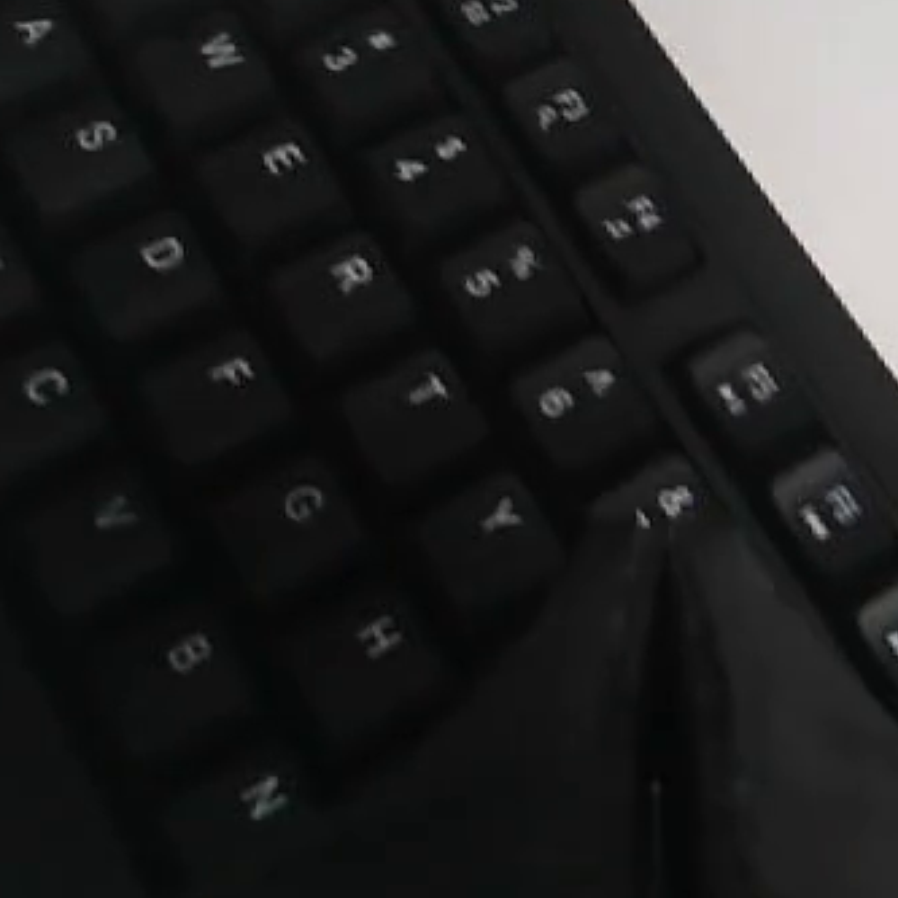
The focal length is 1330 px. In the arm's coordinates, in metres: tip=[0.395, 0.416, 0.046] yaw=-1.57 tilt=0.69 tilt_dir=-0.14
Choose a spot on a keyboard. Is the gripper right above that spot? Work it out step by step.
Keyboard: at (276, 252)
Where the gripper would land: (611, 702)
Gap right in the picture ≈ -0.044 m
Gap up in the picture ≈ 0.054 m
Picture right, in the arm's axes = (cos(yaw), sin(yaw)) = (cos(-1.57), sin(-1.57)) = (0.001, -1.000)
Picture up, in the arm's axes = (-sin(yaw), cos(yaw)) = (1.000, 0.001)
Move = gap right * picture right + gap up * picture up = -0.044 * (0.001, -1.000) + 0.054 * (1.000, 0.001) = (0.054, 0.044) m
Goal = tip + move = (0.395, 0.416) + (0.054, 0.044) = (0.449, 0.460) m
Length of the move = sqrt(0.054^2 + 0.044^2) = 0.070 m
Lined up (within 0.02 m)? 0.070 >= 0.02, so no
